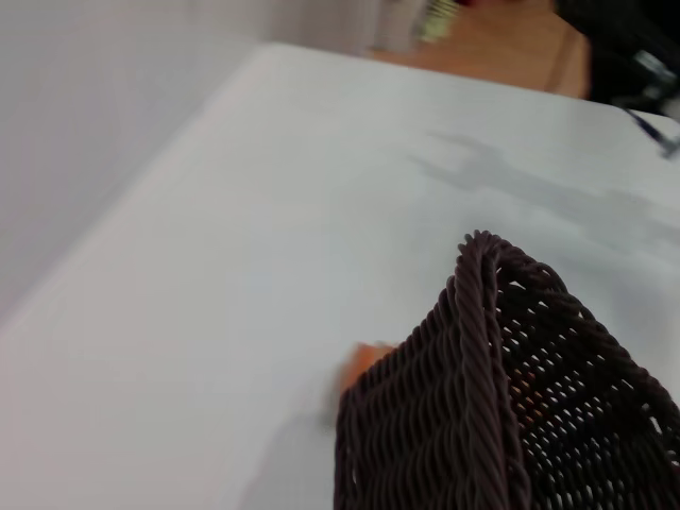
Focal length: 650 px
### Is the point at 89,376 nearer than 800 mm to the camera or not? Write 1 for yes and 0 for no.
1

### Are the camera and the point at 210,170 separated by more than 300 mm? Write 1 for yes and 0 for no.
1

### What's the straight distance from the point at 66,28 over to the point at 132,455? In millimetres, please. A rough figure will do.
308 mm

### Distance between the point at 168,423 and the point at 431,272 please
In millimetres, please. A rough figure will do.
264 mm

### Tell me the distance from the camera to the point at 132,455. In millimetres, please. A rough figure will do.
429 mm

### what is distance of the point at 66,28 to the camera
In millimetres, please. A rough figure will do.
477 mm

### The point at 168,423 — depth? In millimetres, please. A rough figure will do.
450 mm

